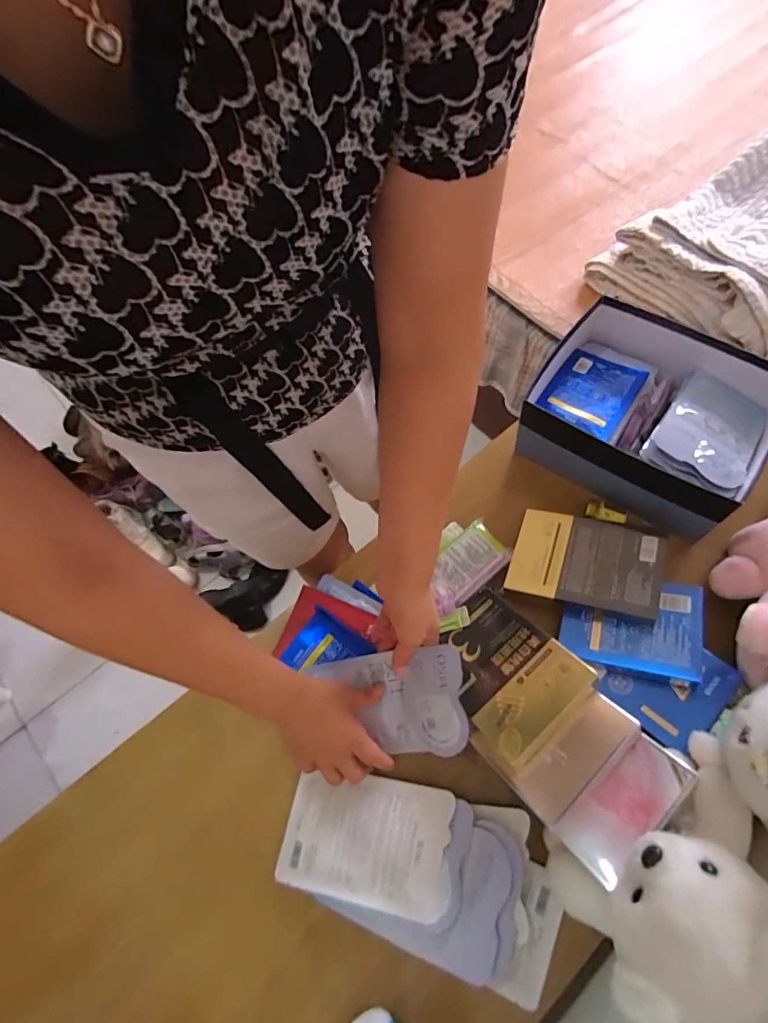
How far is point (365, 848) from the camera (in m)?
0.486
